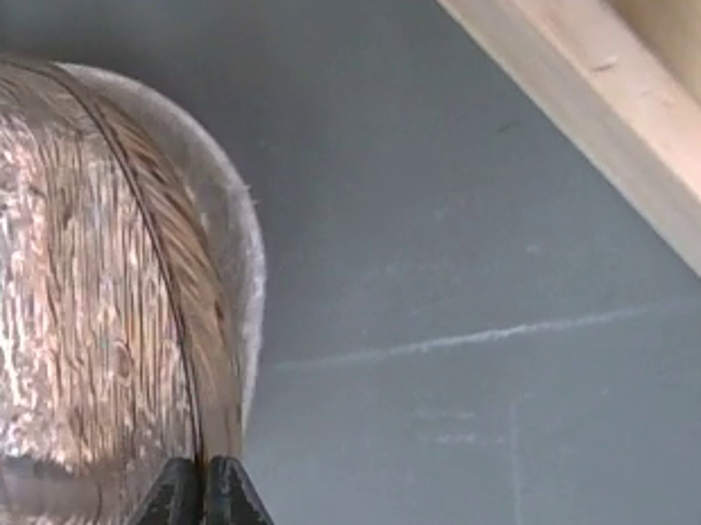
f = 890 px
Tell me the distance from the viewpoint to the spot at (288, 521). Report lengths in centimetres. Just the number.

30.3

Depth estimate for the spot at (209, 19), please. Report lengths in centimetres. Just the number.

28.5

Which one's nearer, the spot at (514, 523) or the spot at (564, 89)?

spot at (564, 89)

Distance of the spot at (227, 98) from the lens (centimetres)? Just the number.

28.8

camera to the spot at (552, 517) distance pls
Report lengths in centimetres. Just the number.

30.9

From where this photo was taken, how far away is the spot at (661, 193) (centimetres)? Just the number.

27.0

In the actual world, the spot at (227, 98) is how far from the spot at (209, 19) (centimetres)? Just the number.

2.5

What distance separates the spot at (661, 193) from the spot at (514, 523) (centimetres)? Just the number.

12.0

